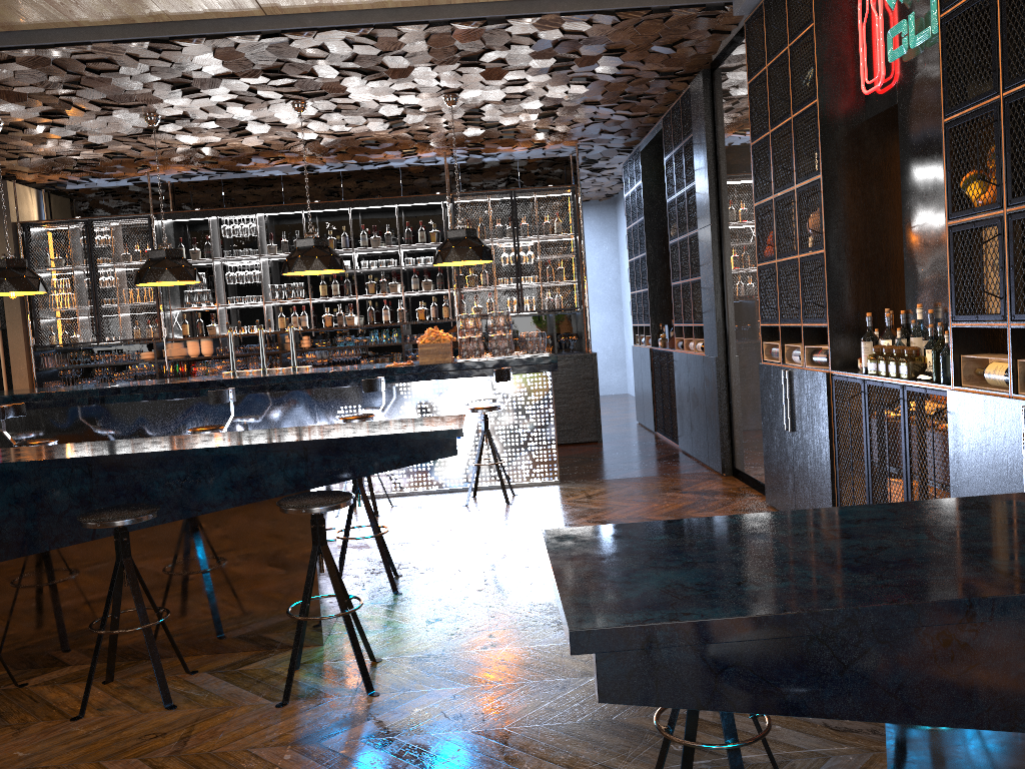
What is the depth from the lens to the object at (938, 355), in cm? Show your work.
Edges: (939, 322), (939, 383)
Physical size across the line of sight ≈ 28.1 cm
Apparent size = 383 - 322 = 61 px
Focal length ≈ 890 px
Distance from the camera = focal length × physical size / apparent size = 890 × 28.1 / 61 = 410.0 cm
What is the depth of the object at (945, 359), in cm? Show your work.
Edges: (945, 329), (946, 385)
Physical size across the line of sight ≈ 25.3 cm
Apparent size = √((946 - 945)² + (385 - 329)²) = 56 px
Distance from the camera = focal length × physical size / apparent size = 890 × 25.3 / 56 = 402.1 cm
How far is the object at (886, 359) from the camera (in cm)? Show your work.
Edges: (888, 345), (887, 376)
Physical size across the line of sight ≈ 16.1 cm
Apparent size = √((888 - 887)² + (376 - 345)²) = 31 px
Distance from the camera = focal length × physical size / apparent size = 890 × 16.1 / 31 = 462.2 cm
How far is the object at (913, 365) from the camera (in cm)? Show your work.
Edges: (912, 346), (912, 380)
Physical size across the line of sight ≈ 16.5 cm
Apparent size = 380 - 346 = 34 px
Distance from the camera = focal length × physical size / apparent size = 890 × 16.5 / 34 = 431.9 cm
